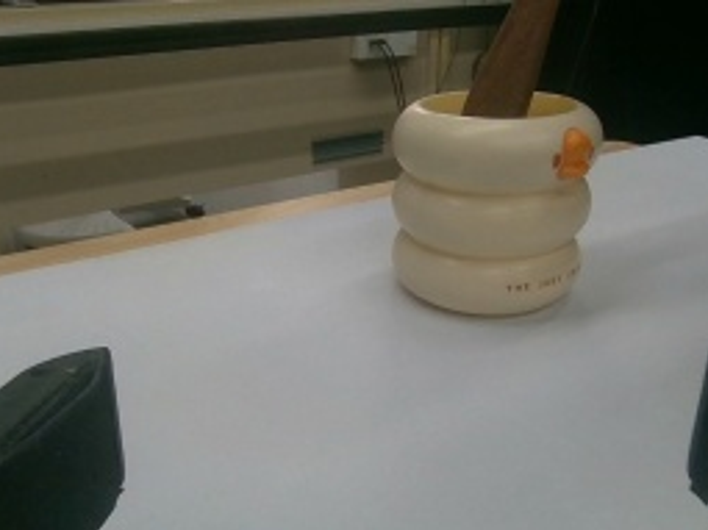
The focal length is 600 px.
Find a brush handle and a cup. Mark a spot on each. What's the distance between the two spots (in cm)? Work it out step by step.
Brush handle: at (512, 56), depth: about 28.2 cm
Cup: at (492, 203), depth: about 27.8 cm
Gap in the image plane: about 7.1 cm
Depth gap = 28.2 - 27.8 = 0.4 cm
Distance = sqrt(gap in the image plane^2 + depth gap^2) = sqrt(7.1^2 + 0.4^2) = 7.1 cm
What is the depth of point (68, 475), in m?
0.075
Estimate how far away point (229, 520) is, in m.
0.198
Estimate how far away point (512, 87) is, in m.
0.286
